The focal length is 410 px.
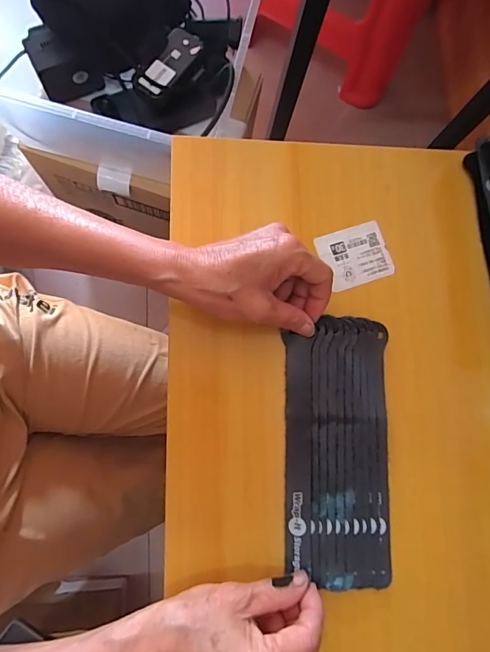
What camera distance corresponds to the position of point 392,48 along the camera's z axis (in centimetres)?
83.8

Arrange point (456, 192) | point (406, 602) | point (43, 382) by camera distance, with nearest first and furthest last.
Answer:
point (406, 602)
point (456, 192)
point (43, 382)

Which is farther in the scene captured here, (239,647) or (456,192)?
(456,192)

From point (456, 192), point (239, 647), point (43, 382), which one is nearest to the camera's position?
point (239, 647)

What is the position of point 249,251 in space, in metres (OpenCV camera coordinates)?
(0.003, -0.050, 0.282)

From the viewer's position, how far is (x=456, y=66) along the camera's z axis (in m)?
0.938

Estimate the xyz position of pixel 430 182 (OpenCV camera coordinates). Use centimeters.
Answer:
(16.5, -12.8, 36.9)

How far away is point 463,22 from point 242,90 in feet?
2.064

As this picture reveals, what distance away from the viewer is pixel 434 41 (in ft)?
3.066

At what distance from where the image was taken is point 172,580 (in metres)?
0.297

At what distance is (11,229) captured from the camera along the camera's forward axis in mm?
273

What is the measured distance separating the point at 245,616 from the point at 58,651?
11.9 cm

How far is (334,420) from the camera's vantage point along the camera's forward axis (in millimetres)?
320

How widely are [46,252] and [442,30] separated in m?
1.044

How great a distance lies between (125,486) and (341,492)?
0.252m

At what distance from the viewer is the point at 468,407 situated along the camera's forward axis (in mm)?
341

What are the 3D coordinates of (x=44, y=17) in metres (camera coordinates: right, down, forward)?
(-0.233, -0.361, 0.484)

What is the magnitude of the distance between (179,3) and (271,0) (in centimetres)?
38.1

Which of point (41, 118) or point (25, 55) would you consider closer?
point (41, 118)

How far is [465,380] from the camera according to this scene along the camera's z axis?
345 millimetres

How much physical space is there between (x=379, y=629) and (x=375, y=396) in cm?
17.2

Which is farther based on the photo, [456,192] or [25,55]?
[25,55]

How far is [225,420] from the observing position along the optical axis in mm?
314
